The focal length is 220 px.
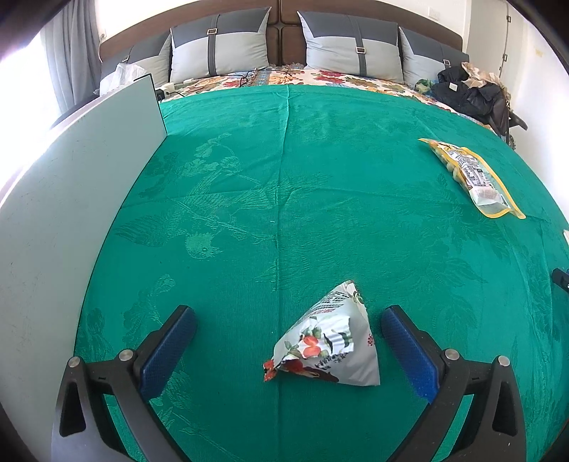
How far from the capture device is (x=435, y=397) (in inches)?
1.67

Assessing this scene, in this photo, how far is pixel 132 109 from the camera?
15.5 centimetres

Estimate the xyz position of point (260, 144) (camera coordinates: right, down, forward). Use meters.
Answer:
(-0.028, -0.106, 0.213)

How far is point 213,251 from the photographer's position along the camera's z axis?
0.135m

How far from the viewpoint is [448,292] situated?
114 millimetres

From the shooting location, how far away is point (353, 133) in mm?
233

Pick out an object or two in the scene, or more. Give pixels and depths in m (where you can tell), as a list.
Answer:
- white plastic bag (125, 73)
- crumpled white snack bag (329, 343): 0.078 m
- yellow-edged clear snack pouch (469, 176)
- green bedspread (285, 195): 0.164 m
- pale flat board (71, 199)

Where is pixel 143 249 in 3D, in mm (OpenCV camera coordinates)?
(-106, 3, 136)

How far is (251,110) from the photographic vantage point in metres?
0.277

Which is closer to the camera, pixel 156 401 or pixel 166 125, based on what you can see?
pixel 156 401

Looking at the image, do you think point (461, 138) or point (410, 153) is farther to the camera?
point (461, 138)

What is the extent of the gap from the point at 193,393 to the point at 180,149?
0.241 metres

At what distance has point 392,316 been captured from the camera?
0.095m

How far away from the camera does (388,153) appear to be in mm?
208

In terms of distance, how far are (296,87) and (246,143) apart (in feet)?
0.849

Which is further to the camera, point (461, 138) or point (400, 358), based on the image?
point (461, 138)

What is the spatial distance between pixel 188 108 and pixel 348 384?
1.435 feet

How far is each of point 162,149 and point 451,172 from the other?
0.347 metres
